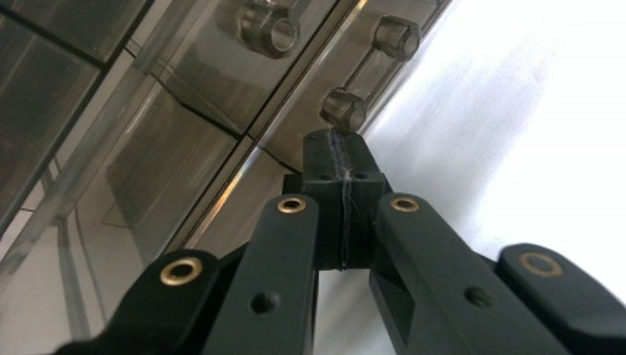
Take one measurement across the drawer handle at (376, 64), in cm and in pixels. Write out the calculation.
True size ≈ 3.5 cm
Endpoints: (334, 124), (408, 21)
Size in pixels = √((408 - 334)² + (124 - 21)²) = 127 px
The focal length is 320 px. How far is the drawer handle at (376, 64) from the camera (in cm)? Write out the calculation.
Distance from the camera = focal length × true size / size in pixels = 320 × 3.5 / 127 = 8.8 cm
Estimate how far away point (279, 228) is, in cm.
6.6
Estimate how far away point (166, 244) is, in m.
0.082
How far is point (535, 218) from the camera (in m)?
0.077
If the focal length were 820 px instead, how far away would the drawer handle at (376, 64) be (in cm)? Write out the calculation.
Distance from the camera = focal length × true size / size in pixels = 820 × 3.5 / 127 = 22.6 cm
